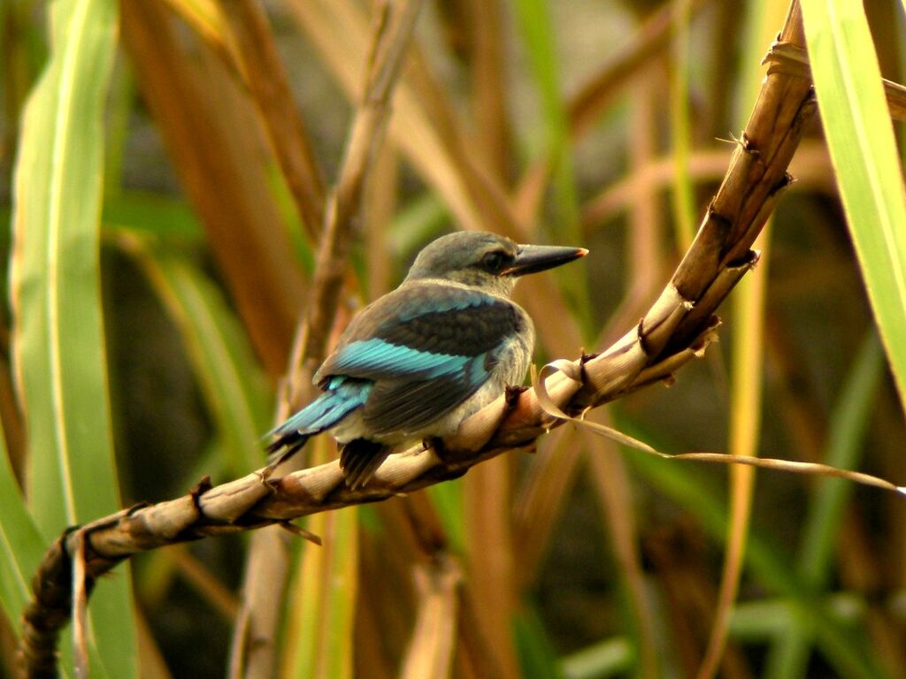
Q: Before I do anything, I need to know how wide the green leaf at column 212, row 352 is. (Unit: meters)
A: ~0.034 meters
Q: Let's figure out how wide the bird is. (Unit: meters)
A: ~0.065 meters
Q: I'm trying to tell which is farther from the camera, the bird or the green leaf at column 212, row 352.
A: the green leaf
